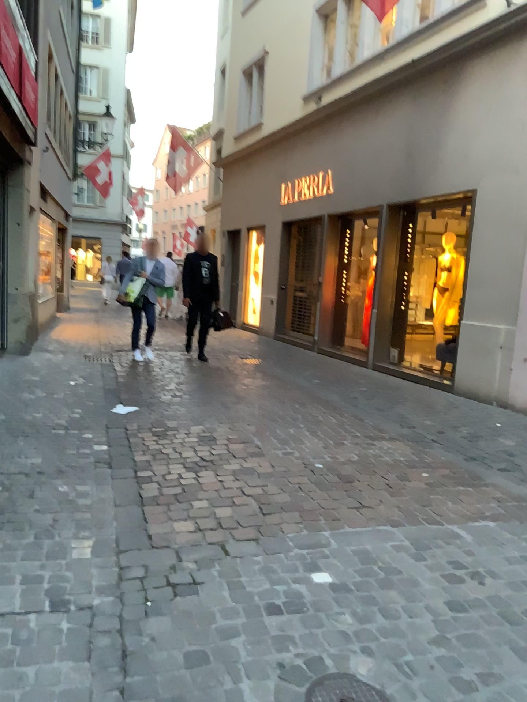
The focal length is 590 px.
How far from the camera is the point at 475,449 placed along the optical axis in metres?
4.56

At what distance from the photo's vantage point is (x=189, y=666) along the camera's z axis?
1.88 m

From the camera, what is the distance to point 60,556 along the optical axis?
2510 mm

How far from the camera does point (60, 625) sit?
205 cm

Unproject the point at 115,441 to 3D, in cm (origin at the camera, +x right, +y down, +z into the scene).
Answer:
(-108, 72, 432)

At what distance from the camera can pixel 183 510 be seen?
3100mm

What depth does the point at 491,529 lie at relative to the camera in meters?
3.08

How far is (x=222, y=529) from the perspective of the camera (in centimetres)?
288

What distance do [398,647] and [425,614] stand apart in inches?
10.4

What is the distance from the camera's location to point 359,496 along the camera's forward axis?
3.41 m

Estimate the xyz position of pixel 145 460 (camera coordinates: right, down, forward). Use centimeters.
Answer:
(-78, 78, 391)

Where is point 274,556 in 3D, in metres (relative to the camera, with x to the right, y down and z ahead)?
(0.05, 0.96, 2.62)

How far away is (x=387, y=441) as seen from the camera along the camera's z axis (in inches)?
183

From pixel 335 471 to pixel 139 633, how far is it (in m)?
2.01

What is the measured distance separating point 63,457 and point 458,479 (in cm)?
260

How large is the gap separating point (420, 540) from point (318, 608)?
86 cm

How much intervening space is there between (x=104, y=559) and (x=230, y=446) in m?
1.83
